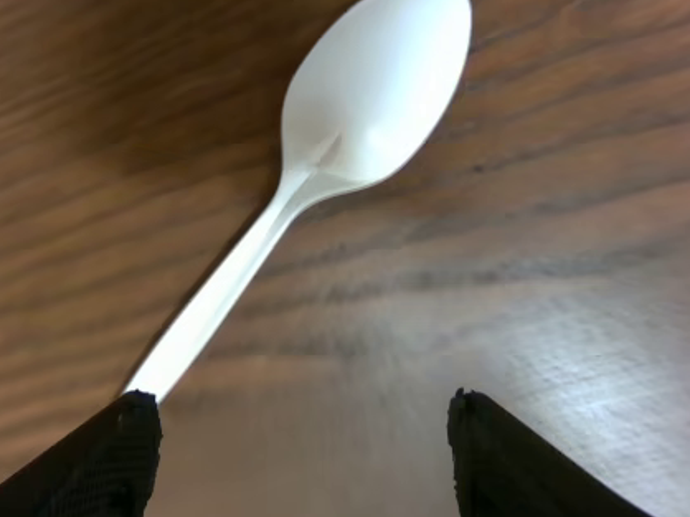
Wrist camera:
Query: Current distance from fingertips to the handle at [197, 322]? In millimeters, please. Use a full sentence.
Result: From the end effector fingertips to the handle at [197, 322] it is 78 mm.
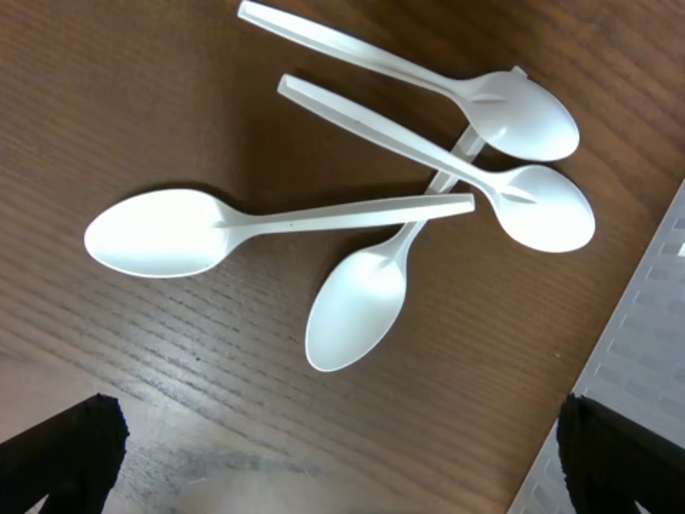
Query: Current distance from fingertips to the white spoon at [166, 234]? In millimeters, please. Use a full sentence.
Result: From the end effector fingertips to the white spoon at [166, 234] it is 132 mm.
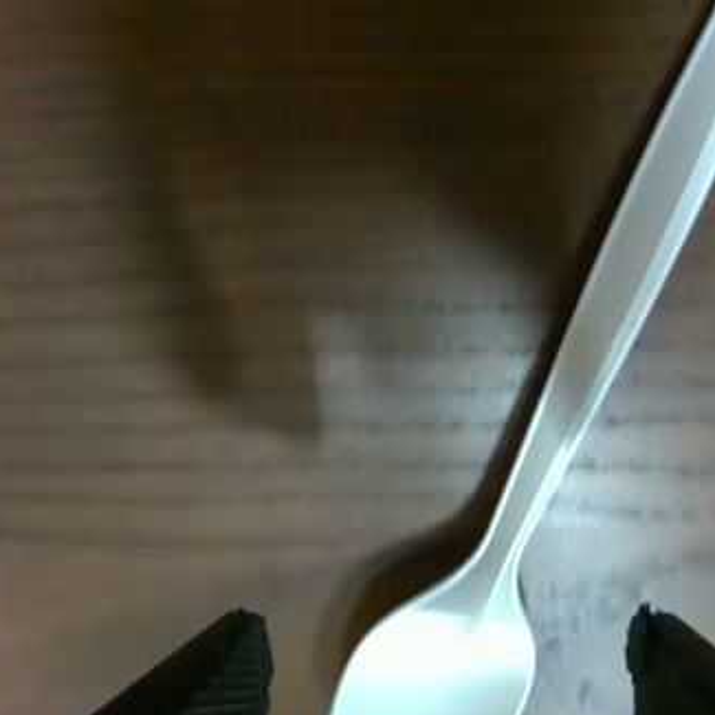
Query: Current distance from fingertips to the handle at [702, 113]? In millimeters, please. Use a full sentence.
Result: From the end effector fingertips to the handle at [702, 113] it is 81 mm.
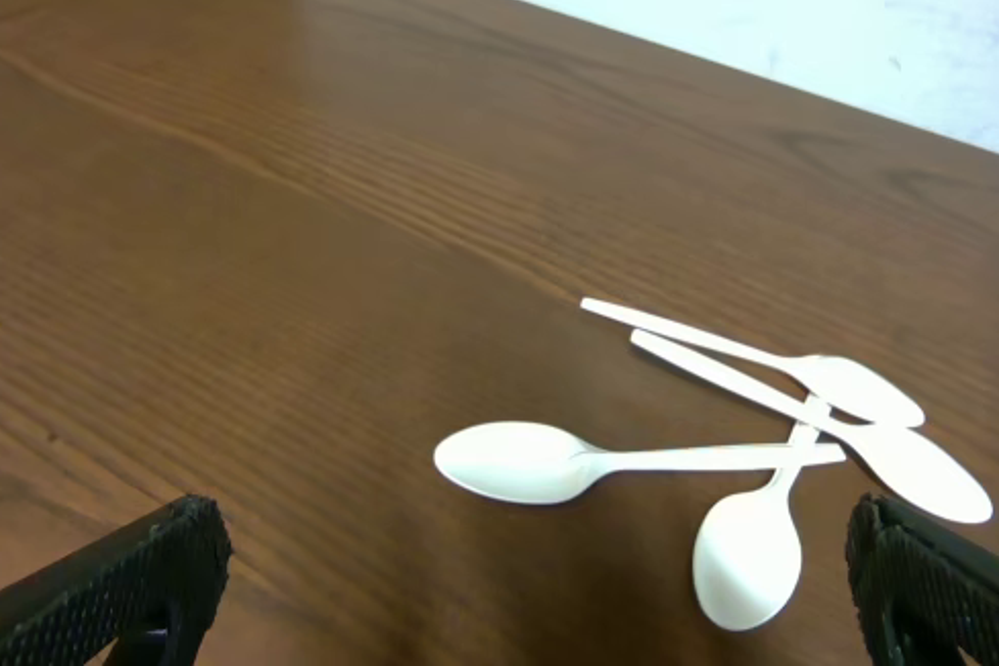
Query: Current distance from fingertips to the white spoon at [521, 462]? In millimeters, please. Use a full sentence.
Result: From the end effector fingertips to the white spoon at [521, 462] it is 160 mm.
